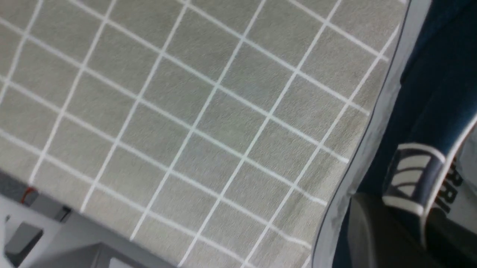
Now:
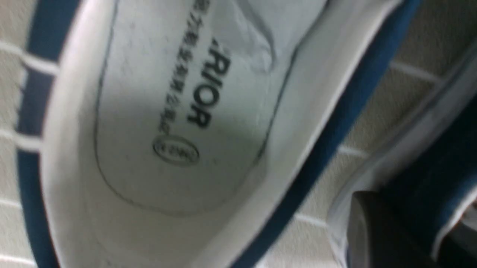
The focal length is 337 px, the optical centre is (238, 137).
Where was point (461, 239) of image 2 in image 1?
on the gripper
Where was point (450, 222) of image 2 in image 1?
moved
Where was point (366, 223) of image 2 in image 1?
on the gripper
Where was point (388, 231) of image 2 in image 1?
on the gripper
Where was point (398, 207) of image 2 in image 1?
on the gripper
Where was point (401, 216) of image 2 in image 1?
on the gripper
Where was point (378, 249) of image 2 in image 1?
on the gripper
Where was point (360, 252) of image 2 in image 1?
on the gripper
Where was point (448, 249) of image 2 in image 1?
on the gripper
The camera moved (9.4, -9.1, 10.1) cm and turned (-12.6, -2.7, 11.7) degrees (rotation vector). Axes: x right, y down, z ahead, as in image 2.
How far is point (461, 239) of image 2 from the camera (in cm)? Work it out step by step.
Same point in image 1: it moves with the camera, so can't triangulate
Estimated depth ≈ 8.5 cm
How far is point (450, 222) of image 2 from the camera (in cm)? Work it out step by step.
Same point in image 1: it moved, so can't triangulate
Estimated depth ≈ 9.1 cm
